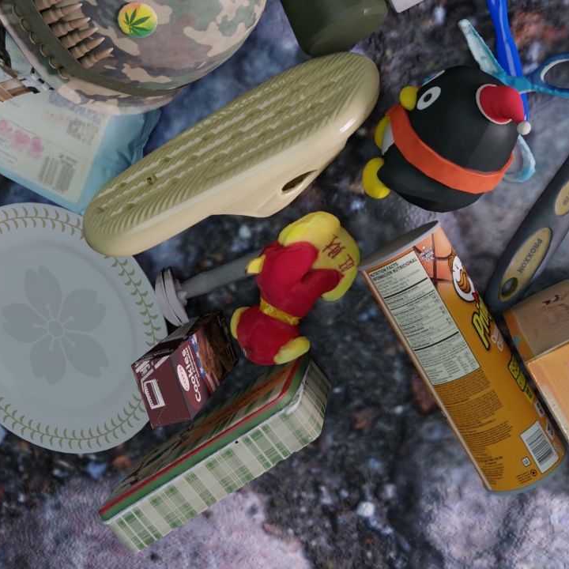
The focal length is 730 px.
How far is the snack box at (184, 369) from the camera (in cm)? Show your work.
Edge pixels: (137, 386), (236, 353)
Actual span ~ 8.6 cm
Apparent span = sqrt((236 - 137)**2 + (386 - 353)**2) = 104 px
Distance = focal length * actual span / apparent span = 730 * 8.6 / 104 = 60.4 cm
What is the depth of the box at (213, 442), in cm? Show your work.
Edge pixels: (108, 525), (327, 379)
Actual span ~ 22.7 cm
Apparent span = sqrt((327 - 108)**2 + (525 - 379)**2) = 263 px
Distance = focal length * actual span / apparent span = 730 * 22.7 / 263 = 63.0 cm
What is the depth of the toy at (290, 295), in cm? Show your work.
Edge pixels: (337, 218), (246, 358)
Actual span ~ 13.6 cm
Apparent span = sqrt((337 - 246)**2 + (358 - 218)**2) = 167 px
Distance = focal length * actual span / apparent span = 730 * 13.6 / 167 = 59.4 cm
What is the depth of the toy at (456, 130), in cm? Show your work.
Edge pixels: (375, 129), (529, 129)
Actual span ~ 11.3 cm
Apparent span = 529 - 375 = 154 px
Distance = focal length * actual span / apparent span = 730 * 11.3 / 154 = 53.6 cm
